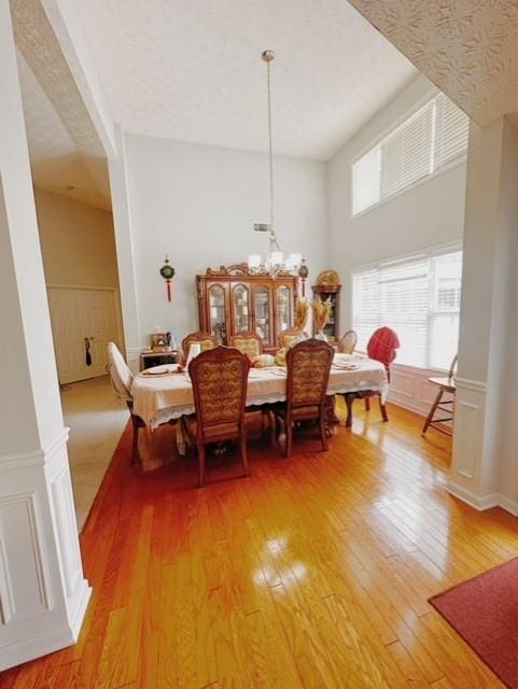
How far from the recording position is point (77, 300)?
6.39 metres

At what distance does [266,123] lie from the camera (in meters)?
4.17

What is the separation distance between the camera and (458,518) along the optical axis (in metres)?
1.91

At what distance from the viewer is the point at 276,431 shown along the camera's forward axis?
323cm

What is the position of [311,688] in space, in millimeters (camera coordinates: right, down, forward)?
(194, 1267, 1074)

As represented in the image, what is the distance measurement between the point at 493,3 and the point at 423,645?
2.64 meters

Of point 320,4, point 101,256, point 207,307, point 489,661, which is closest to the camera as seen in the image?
point 489,661

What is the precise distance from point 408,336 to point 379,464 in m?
2.03

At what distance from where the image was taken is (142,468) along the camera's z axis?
8.63 feet

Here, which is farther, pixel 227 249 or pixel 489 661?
pixel 227 249

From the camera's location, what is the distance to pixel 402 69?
326 centimetres

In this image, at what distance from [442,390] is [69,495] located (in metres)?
3.12

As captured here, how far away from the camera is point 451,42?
1368mm

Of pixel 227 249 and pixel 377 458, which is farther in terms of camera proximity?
pixel 227 249

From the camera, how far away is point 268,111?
12.8 feet

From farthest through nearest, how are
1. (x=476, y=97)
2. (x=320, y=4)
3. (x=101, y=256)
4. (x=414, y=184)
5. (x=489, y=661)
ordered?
(x=101, y=256) → (x=414, y=184) → (x=320, y=4) → (x=476, y=97) → (x=489, y=661)

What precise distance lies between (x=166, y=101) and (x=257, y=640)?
506cm

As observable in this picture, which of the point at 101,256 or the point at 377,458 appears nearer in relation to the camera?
the point at 377,458

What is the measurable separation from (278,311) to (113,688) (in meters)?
4.31

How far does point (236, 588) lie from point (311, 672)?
0.47 metres

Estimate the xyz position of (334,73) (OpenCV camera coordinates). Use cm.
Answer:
(84, -301, 324)

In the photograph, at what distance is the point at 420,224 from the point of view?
3.59 meters

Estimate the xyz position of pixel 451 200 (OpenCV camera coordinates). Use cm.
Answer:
(210, -156, 317)
